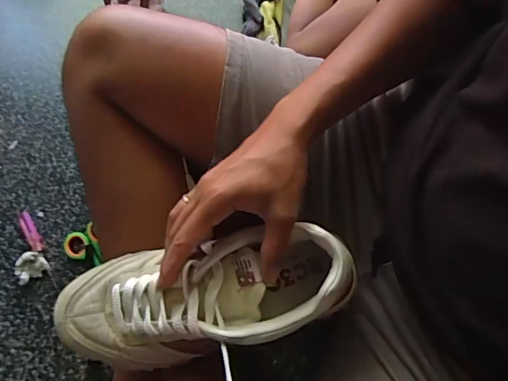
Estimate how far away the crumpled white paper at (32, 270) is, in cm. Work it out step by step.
Opposite edges: (14, 274), (46, 259)
True span ≈ 4.6 cm
Span in the image = √((46 − 14)² + (274 − 259)²) = 35 px
Focal length ≈ 420 px
Distance = focal length × true span ÷ span in the image = 420 × 4.6 ÷ 35 = 55.2 cm
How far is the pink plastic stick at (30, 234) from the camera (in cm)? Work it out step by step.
Opposite edges: (20, 212), (41, 252)
True span ≈ 6.0 cm
Span in the image = √((41 − 20)² + (252 − 212)²) = 45 px
Distance = focal length × true span ÷ span in the image = 420 × 6.0 ÷ 45 = 56.0 cm
